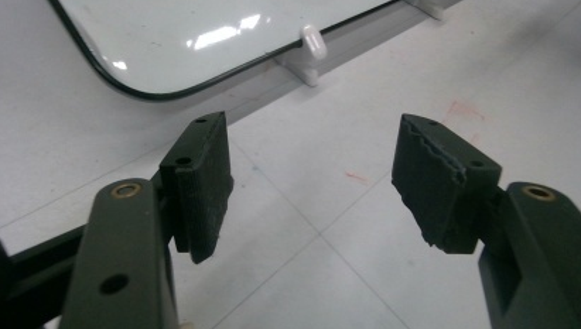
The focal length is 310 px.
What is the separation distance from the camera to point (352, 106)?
0.210 meters

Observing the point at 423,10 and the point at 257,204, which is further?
the point at 423,10

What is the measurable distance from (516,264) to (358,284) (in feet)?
0.285

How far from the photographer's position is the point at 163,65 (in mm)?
149

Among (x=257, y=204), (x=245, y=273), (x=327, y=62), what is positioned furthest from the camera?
(x=327, y=62)

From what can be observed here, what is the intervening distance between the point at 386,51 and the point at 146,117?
0.191 meters

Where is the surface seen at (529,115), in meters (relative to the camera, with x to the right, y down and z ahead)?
(0.186, -0.038, 0.235)

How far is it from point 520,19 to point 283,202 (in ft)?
1.127

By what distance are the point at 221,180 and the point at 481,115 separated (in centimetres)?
21.1

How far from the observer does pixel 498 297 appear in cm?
6.8

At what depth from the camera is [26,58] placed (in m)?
0.193

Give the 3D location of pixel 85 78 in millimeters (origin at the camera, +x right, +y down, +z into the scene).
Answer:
(-127, -54, 191)

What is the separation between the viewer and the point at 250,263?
0.467 ft

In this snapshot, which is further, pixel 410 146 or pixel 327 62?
pixel 327 62

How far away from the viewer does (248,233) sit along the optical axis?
0.150 meters

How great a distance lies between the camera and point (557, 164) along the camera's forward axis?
0.688 ft

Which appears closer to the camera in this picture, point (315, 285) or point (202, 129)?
point (202, 129)

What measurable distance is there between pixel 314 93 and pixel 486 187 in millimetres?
148

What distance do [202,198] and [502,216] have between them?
7.4 cm

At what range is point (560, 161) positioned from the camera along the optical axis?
211 mm

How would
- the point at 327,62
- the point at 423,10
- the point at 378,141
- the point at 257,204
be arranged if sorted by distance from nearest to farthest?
the point at 257,204 → the point at 378,141 → the point at 327,62 → the point at 423,10

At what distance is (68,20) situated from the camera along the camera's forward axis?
12.9 cm

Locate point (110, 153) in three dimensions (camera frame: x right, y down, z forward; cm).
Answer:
(-9.6, -0.6, 16.4)
